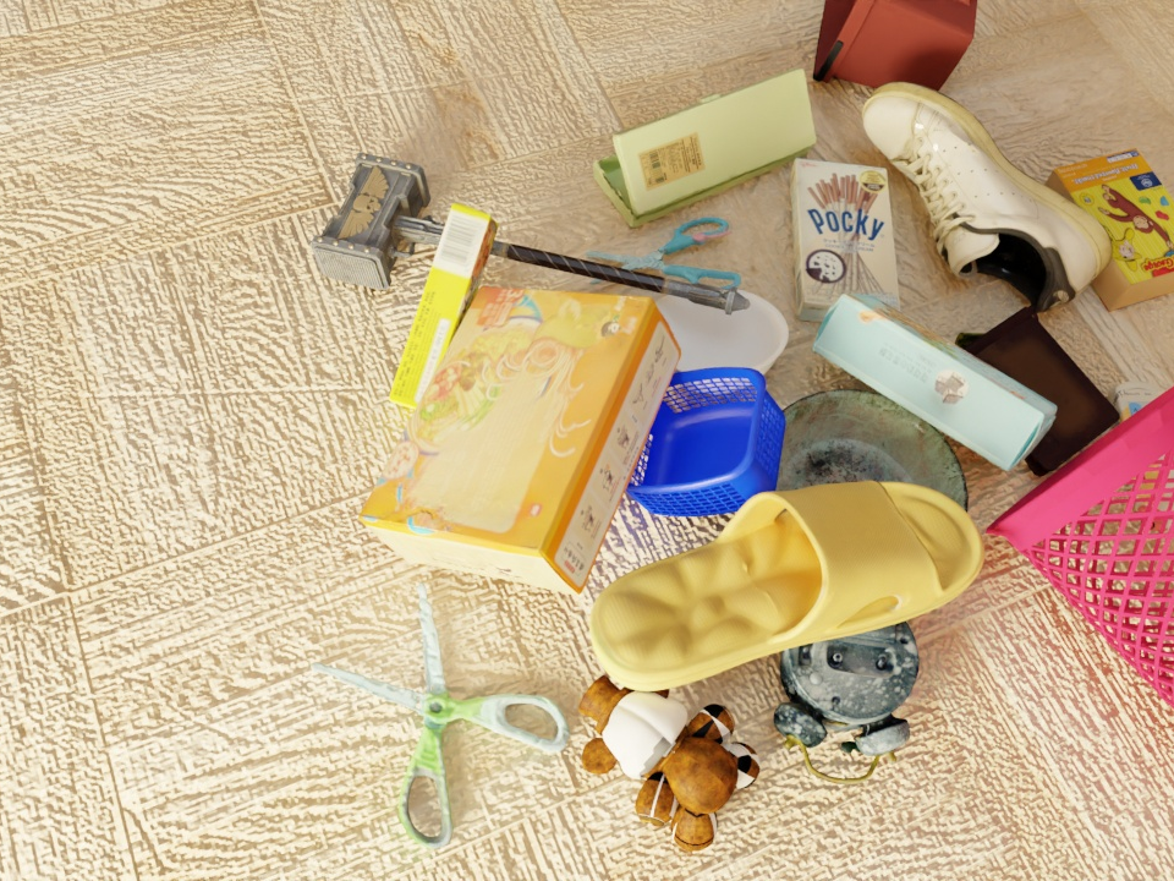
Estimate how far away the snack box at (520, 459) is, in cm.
75.5
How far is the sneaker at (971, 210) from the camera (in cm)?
92.8
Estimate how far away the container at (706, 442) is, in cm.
78.0
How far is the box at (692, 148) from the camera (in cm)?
93.8
